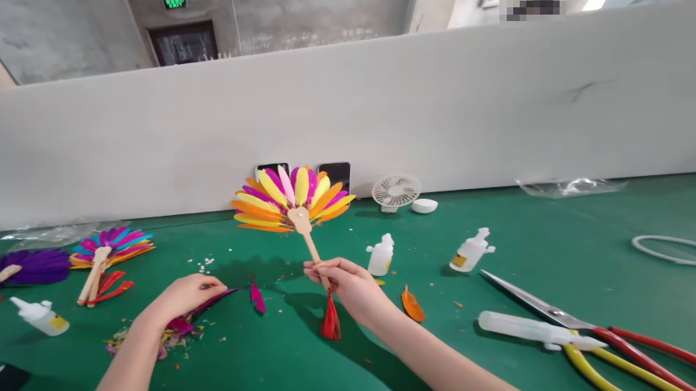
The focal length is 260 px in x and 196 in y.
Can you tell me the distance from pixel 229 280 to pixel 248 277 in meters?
0.03

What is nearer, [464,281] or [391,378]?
[391,378]

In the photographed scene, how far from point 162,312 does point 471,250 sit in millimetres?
452

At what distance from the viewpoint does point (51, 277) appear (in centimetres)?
33.6

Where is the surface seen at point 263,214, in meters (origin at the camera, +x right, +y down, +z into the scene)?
(-0.111, 0.032, 0.350)

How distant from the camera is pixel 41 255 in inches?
14.72

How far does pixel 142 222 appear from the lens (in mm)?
567

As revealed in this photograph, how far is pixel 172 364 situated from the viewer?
0.23 m

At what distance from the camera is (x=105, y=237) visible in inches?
16.87

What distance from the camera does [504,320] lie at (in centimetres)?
35.6

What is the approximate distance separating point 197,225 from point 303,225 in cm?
36.8

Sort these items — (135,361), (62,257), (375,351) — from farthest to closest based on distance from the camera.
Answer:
(62,257) → (375,351) → (135,361)

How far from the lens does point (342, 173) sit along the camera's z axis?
2.220 ft

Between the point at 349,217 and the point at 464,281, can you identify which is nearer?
the point at 464,281

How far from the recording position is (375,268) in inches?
17.42

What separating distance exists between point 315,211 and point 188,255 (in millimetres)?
306

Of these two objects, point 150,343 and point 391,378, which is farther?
point 391,378

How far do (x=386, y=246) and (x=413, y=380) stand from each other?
0.716 feet

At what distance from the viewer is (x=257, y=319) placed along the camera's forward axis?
31.7 cm

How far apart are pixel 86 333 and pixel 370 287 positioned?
0.41 metres

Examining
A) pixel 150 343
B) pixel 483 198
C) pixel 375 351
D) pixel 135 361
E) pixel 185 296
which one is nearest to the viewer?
pixel 135 361

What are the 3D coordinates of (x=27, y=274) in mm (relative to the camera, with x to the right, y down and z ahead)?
(-620, 192, 322)

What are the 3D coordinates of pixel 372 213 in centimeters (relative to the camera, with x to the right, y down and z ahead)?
(5.6, 6.1, 69.9)
